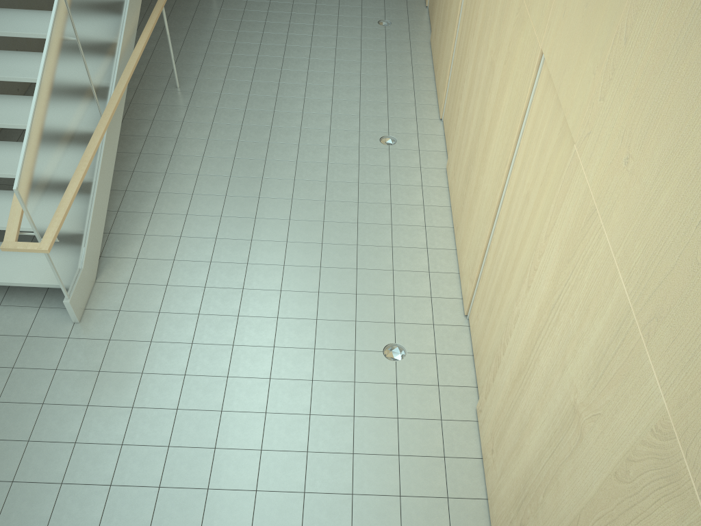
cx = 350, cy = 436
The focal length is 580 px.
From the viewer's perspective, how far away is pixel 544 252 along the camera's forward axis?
3.01m

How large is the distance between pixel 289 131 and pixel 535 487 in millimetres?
5183

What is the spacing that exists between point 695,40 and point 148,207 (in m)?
4.89

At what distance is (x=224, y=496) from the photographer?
152 inches

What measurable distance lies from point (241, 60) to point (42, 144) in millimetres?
4180

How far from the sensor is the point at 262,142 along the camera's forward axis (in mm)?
6218

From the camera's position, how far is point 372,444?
13.6ft

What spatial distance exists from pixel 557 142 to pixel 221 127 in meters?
4.59

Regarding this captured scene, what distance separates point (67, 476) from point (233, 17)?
7124 millimetres

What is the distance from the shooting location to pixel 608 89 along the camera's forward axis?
234 centimetres

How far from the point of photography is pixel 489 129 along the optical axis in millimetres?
4274

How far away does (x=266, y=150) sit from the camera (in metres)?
6.14

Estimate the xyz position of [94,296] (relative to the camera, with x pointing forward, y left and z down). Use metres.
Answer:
(4.84, 2.13, -1.17)

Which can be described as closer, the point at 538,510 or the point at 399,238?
the point at 538,510

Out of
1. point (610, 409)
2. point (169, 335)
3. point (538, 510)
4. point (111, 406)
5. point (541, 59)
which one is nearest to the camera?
point (610, 409)

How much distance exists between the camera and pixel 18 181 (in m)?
3.75

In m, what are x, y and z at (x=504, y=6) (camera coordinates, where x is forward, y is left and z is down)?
(3.99, -1.06, -2.95)

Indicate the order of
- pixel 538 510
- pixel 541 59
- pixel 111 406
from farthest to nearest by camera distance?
1. pixel 111 406
2. pixel 541 59
3. pixel 538 510

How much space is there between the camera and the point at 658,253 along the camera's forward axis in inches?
75.5

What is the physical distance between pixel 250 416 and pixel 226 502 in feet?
2.33

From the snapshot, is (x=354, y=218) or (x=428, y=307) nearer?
(x=428, y=307)

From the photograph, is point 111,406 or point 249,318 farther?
point 249,318

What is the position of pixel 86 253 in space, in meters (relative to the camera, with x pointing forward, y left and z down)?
(4.75, 2.16, -1.50)
